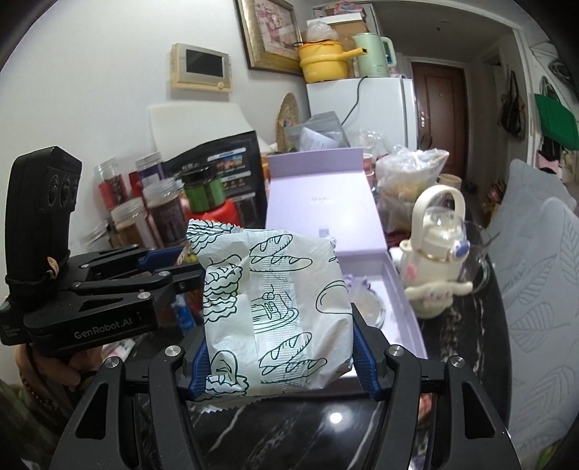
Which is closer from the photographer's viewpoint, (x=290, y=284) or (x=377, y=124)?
(x=290, y=284)

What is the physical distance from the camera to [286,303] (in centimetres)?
9.2

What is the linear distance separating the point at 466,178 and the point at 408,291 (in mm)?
3821

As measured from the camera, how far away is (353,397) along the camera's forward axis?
0.221m

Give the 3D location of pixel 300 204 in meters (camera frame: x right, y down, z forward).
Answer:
(0.031, -0.086, 0.450)

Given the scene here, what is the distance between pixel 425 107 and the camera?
2503mm

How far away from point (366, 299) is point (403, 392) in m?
0.222

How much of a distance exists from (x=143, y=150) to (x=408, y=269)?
0.591m

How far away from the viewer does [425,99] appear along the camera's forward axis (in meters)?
2.420

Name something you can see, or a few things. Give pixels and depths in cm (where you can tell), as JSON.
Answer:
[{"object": "grey quilted sofa", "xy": [536, 274]}, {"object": "white bread bag", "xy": [279, 303], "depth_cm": 9.1}, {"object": "cream plush-covered bottle", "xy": [434, 253], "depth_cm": 23.1}]

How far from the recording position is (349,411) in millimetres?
205

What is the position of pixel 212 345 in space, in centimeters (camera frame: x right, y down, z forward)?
(-2.7, 3.8, 7.6)

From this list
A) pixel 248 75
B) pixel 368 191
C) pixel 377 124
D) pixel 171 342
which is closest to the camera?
pixel 171 342

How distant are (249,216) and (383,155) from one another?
0.524 metres

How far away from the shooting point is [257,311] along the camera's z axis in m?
0.087

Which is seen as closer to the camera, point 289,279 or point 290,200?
point 289,279

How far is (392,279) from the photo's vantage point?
32.8 cm

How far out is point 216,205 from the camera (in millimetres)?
380
